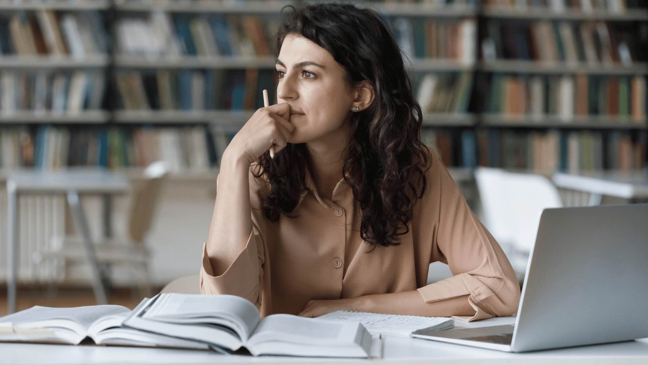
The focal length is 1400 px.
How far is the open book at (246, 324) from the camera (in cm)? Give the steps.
Opposite edges: (141, 305), (370, 354)
True span ≈ 37.7 cm
Span in pixels = √((370 − 141)² + (354 − 305)²) = 234 px
Distance from the camera = focal length × true span ÷ span in pixels = 1400 × 37.7 ÷ 234 = 225.6 cm
